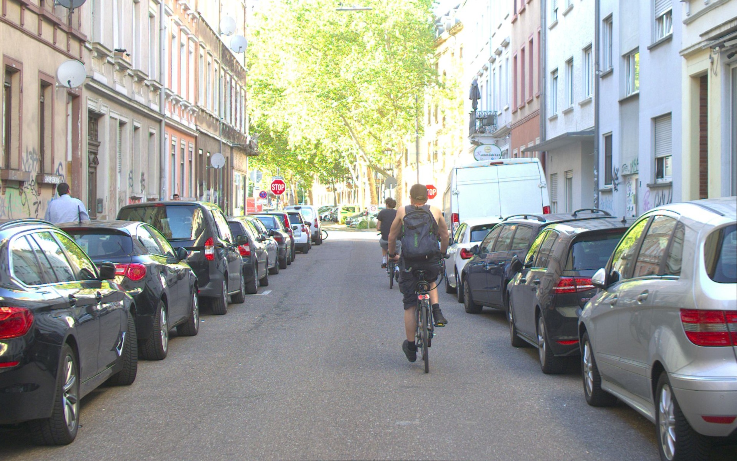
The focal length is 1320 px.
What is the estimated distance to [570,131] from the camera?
37.7m

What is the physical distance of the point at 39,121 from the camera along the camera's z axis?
24619 millimetres

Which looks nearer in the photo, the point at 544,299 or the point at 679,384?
the point at 679,384

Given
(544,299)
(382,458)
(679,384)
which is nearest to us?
(679,384)

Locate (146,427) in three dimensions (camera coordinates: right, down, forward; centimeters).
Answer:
(-158, 144, 946)

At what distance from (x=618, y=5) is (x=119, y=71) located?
12131 mm

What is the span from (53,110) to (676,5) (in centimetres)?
1231

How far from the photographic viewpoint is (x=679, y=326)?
25.1 ft

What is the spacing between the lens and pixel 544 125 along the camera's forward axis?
43.2 meters

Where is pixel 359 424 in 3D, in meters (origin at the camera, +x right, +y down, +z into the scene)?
(-0.05, 1.39, 9.27)

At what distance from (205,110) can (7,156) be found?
2645cm

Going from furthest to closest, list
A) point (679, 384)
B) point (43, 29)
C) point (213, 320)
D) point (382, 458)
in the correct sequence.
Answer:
point (43, 29)
point (213, 320)
point (382, 458)
point (679, 384)

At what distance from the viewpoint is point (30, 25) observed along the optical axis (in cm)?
2389

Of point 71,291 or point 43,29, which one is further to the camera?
point 43,29

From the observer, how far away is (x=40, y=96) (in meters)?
24.7

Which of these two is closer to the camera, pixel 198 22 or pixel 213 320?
pixel 213 320

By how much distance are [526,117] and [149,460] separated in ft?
135

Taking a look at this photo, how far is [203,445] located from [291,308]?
12.0 metres

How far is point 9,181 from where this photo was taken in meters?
22.6

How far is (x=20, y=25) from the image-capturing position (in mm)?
23163

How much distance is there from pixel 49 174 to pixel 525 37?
2701cm

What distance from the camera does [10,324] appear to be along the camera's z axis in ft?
25.5

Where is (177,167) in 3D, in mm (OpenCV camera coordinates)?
(-6045, -1852, 42298)
